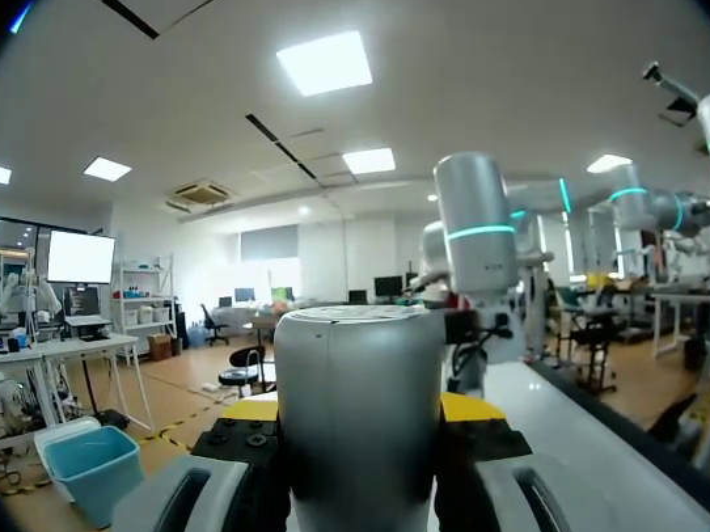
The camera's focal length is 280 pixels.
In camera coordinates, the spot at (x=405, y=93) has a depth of 6.8 ft.
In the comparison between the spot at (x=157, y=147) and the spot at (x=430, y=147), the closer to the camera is the spot at (x=157, y=147).
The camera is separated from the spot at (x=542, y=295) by 6.6 ft.
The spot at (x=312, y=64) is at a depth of 5.2 ft.
